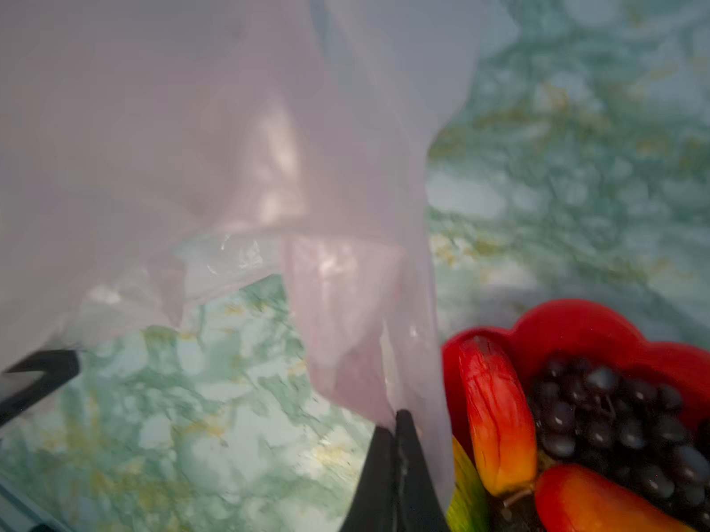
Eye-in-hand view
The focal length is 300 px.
(1) What's the camera depth reading for the red-yellow fruit at pixel (498, 415) in m? Reply in plain English.
Solution: Approximately 0.196 metres.
(2) Please compute the straight-line distance between the spot at pixel (670, 35) and the red-yellow fruit at pixel (498, 415). (in m) Reply in plain English.
Solution: Estimated: 0.369 metres.
(3) Next, the distance between the spot at pixel (65, 411) and the spot at pixel (185, 413). (in m) Reply in plain English.
Solution: The distance is about 0.186 metres.
(4) The spot at pixel (65, 411) — depth in m? Reply in plain English.
Solution: 0.416 metres, roughly.
(5) I'm trying to tell which is farther from the camera, the spot at pixel (576, 425) or the spot at pixel (185, 413). Reply in plain English.
Solution: The spot at pixel (185, 413) is deeper.
